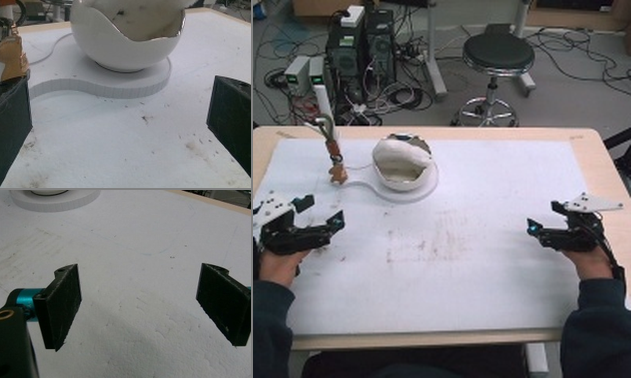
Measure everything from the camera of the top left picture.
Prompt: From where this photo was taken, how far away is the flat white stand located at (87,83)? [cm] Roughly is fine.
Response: 25 cm

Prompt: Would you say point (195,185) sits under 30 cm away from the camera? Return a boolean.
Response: True

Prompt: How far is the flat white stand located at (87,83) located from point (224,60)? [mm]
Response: 263 mm

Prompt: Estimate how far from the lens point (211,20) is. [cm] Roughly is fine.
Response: 60 cm

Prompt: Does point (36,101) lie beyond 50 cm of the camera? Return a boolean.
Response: False

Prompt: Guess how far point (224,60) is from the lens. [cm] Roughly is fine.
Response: 40 cm

